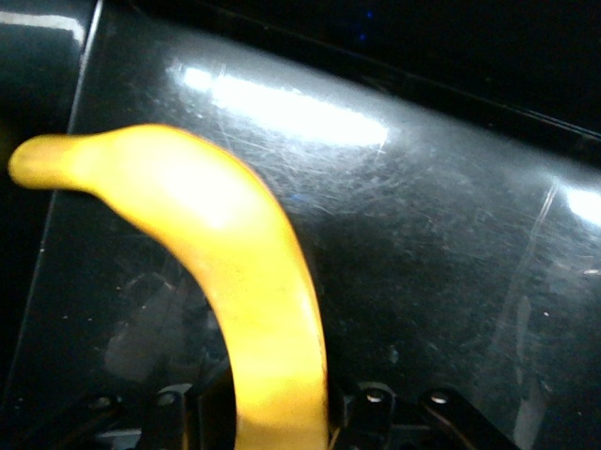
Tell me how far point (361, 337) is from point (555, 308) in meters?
0.081

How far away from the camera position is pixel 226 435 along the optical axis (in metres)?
0.132

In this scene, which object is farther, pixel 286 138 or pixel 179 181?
pixel 286 138

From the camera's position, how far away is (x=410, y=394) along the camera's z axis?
0.503 feet

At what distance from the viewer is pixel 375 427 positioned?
9.5cm

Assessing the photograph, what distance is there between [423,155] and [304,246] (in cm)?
5.8

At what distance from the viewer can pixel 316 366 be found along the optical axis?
121 mm

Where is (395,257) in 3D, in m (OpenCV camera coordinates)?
(0.037, 0.011, 0.146)

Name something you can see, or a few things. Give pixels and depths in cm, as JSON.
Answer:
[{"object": "banana", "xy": [243, 281], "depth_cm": 11.9}]

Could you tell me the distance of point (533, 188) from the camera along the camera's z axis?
0.462 feet

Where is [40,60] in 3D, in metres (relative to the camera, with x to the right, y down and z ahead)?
(-0.091, -0.058, 0.125)

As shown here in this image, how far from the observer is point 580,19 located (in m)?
0.089

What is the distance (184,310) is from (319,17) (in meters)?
0.123

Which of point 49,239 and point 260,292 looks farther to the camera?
point 49,239

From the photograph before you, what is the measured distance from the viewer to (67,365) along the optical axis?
0.154m

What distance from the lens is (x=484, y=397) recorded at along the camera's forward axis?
0.504ft

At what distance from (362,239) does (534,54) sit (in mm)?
81
